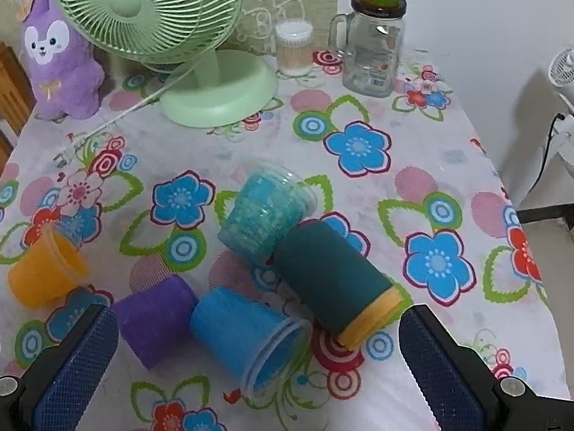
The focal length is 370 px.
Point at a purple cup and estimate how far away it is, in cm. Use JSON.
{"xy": [152, 317], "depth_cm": 27.7}
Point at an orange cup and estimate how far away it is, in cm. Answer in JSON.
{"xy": [52, 266], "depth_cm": 31.8}
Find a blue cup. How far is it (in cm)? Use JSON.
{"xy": [252, 339], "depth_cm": 25.2}
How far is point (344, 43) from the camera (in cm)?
45.7
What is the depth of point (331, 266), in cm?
29.5
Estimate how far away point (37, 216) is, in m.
0.43
